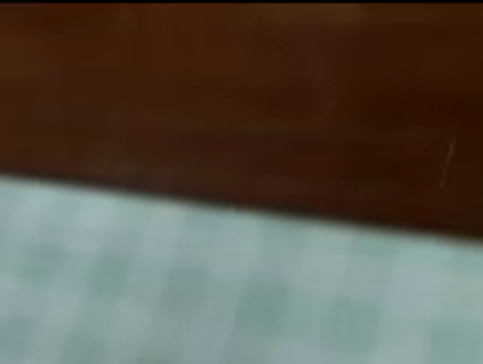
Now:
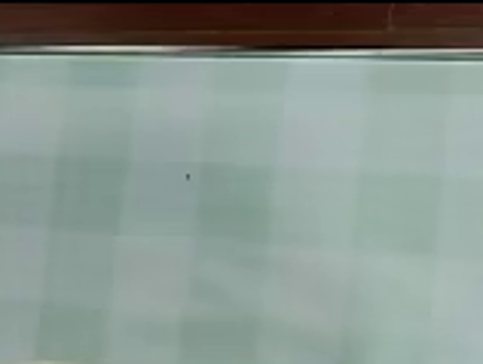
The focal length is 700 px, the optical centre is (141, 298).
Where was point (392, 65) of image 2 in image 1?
out of view
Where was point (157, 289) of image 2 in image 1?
[403, 361]
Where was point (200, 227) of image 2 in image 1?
[441, 326]
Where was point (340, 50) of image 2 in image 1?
out of view
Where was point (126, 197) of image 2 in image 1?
[389, 297]
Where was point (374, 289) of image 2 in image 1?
out of view
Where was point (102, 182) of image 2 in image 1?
[372, 285]
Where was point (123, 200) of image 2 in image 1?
[386, 299]
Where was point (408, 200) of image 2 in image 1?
out of view
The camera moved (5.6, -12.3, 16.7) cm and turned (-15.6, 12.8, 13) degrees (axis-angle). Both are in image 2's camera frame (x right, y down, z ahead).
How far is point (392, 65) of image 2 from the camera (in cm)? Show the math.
In image 1: out of view, so can't triangulate
Estimated depth ≈ 34.9 cm
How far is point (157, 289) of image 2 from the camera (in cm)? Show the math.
In image 1: (403, 361)
Lens distortion: small
With the camera's turn undone = (403, 361) rotated by (15.6, -12.8, -13) degrees = (226, 130)
Parallax in y = 130 - 289 = -159 px
Pixels from centre = 130 - 298 = -168 px
Depth = (focal length × move down - pixels from centre × move ahead) / parallax = (700 × (-12.3) - (-168) × 16.7) / (-159) = (-8610 - (-2805.6)) / (-159) = -5804.4 / (-159) = 36.5 cm
